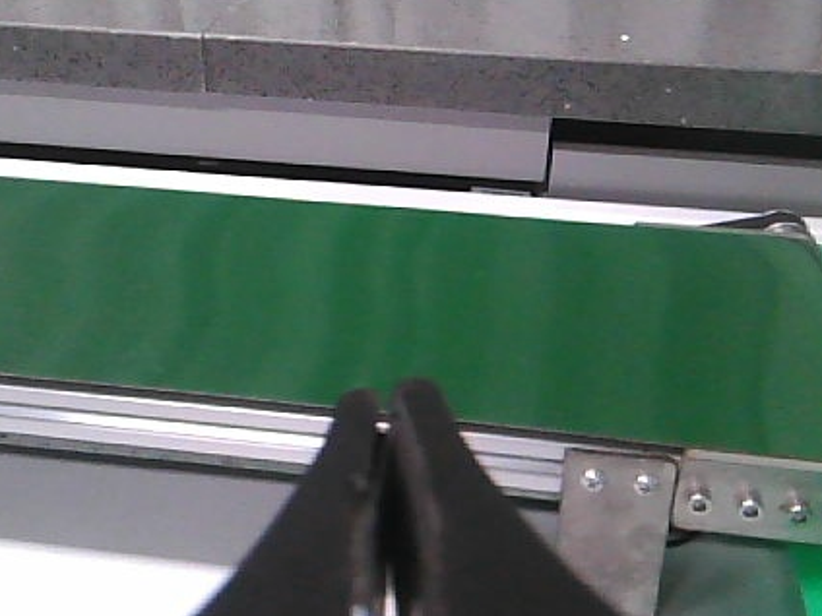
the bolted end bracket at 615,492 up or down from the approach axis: down
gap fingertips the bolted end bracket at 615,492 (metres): 0.203
